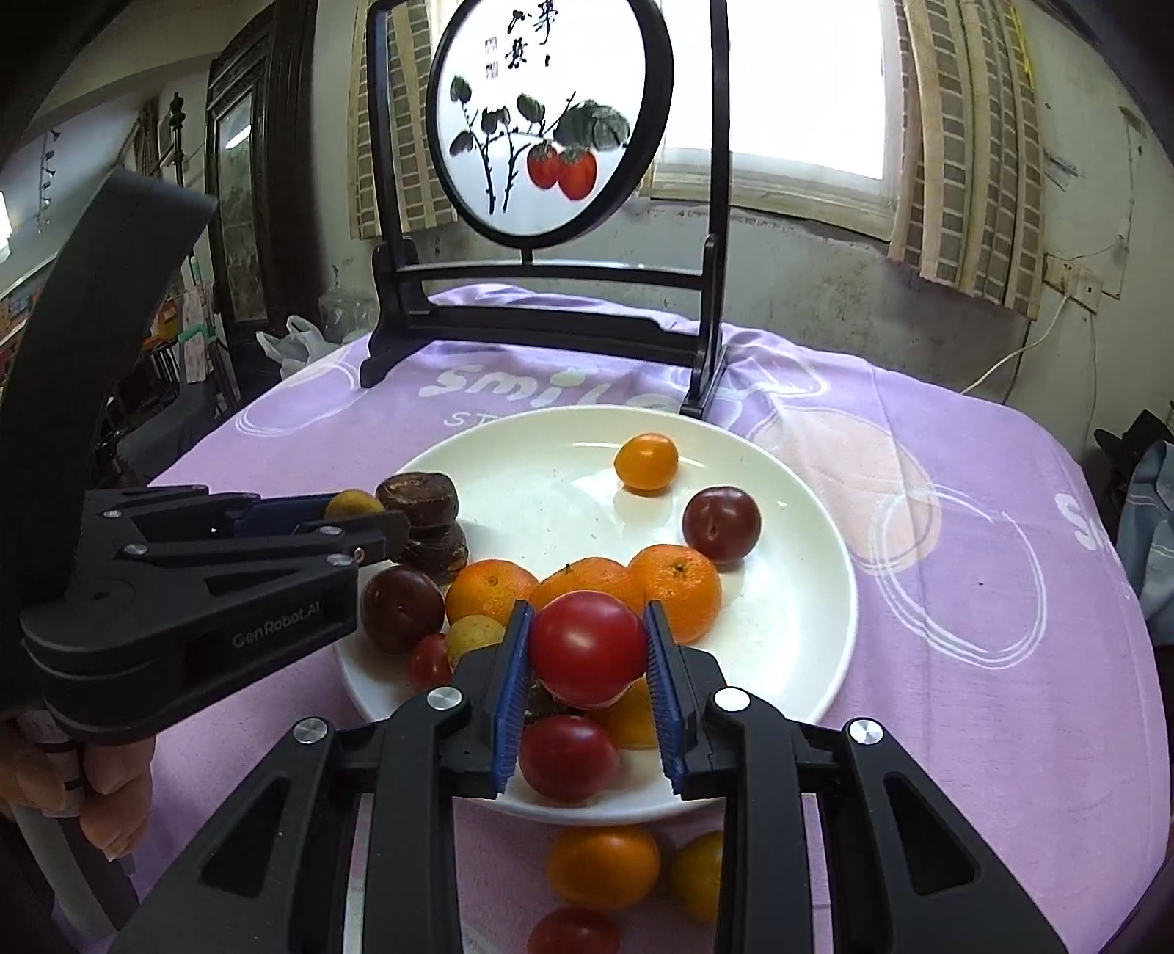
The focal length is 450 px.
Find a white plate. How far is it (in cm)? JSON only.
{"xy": [544, 501], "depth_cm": 27.5}
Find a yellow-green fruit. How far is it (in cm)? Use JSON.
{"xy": [470, 634], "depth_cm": 15.1}
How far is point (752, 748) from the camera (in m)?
0.062
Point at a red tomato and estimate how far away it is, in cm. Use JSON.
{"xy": [588, 647], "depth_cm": 9.6}
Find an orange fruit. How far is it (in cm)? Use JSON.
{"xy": [674, 574], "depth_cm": 18.1}
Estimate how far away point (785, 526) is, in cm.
23.4
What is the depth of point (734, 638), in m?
0.197
